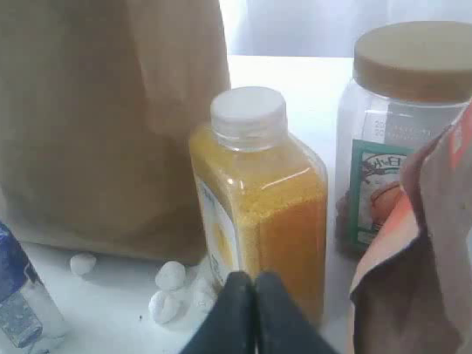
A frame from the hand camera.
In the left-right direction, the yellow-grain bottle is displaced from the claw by 7 mm to the right.
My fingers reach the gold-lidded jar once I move 101 mm to the right, 28 mm up and 145 mm forward.
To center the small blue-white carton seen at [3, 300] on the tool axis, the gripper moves 141 mm to the left and 74 mm down.
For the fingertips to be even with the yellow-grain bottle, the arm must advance 100 mm.
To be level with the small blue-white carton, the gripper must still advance 115 mm.
